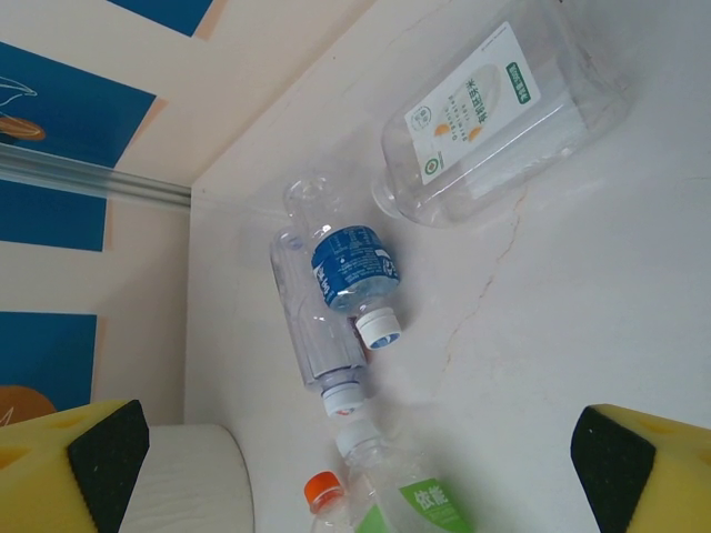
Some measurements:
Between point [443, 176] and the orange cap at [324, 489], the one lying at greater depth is the orange cap at [324, 489].
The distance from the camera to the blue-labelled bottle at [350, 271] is 33.0 centimetres.
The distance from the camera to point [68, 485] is 7.1 centimetres.
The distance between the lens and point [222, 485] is 48.0 centimetres.
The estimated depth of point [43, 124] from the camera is 61.0 centimetres.
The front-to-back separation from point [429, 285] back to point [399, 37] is 5.9 centimetres.
